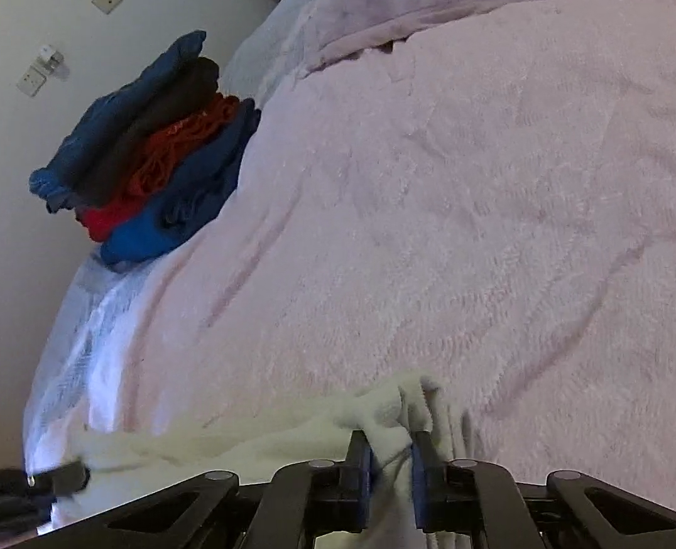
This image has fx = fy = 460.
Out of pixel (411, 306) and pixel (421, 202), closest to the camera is pixel (411, 306).
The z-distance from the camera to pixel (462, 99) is 0.333m.
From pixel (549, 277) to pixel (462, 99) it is 0.186m.
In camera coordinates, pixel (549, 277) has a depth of 0.209m.
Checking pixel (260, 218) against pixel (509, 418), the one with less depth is pixel (509, 418).
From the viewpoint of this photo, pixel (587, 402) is 0.165m away.
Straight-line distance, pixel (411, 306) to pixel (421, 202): 0.078m.
